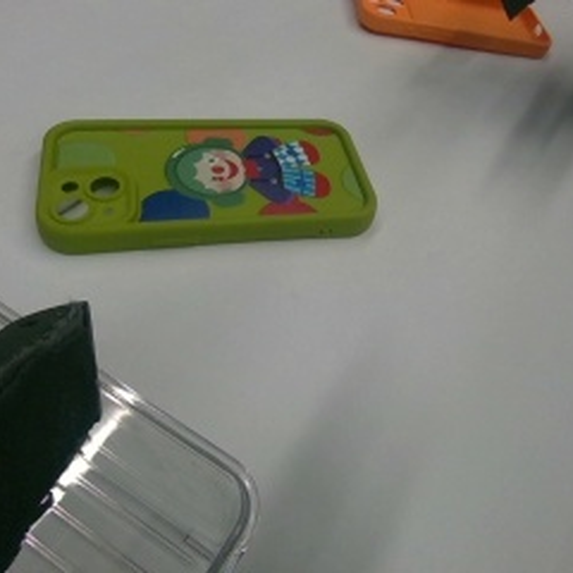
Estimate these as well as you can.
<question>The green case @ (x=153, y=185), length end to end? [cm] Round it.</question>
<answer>15 cm or so.</answer>
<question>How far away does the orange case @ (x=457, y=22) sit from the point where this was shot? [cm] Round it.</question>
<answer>It's about 41 cm away.</answer>
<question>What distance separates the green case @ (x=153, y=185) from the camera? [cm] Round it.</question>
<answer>It's roughly 23 cm from the lens.</answer>
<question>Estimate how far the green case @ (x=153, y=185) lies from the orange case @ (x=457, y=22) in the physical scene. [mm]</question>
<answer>The distance is about 306 mm.</answer>
